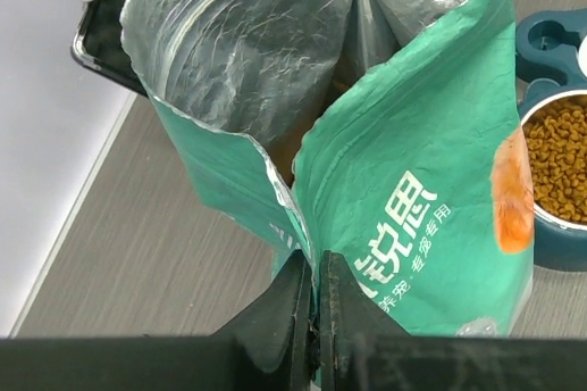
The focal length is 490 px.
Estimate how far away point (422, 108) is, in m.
0.16
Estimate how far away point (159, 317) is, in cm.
55.9
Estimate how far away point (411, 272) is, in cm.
18.6
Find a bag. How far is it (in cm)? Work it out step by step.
Position in the image: (274, 11)
Edges: (167, 131), (520, 131)
Size in the image = 520 - 167 = 353 px
True size ≈ 12.5 cm
Distance from the camera = focal length × true size / size in the image = 490 × 12.5 / 353 = 17.4 cm
